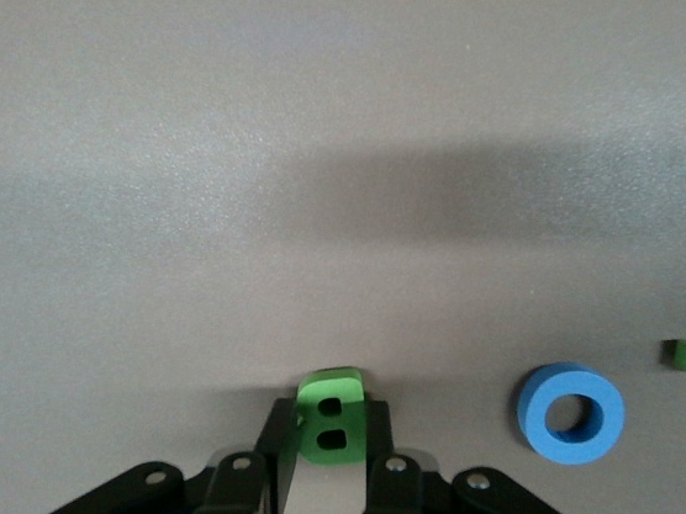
Q: What's the camera's distance to the point at (476, 345)? Give it in cm. Tell me briefly.
A: Close to 15.8cm.
Q: What is the depth value of the point at (22, 323)? Give it in cm. Tell me briefly.
A: Approximately 16.7cm.
Q: How far is it from the point at (483, 211) over to the point at (574, 185)? Give it in cm. Tell me briefly.
A: Roughly 3.0cm.
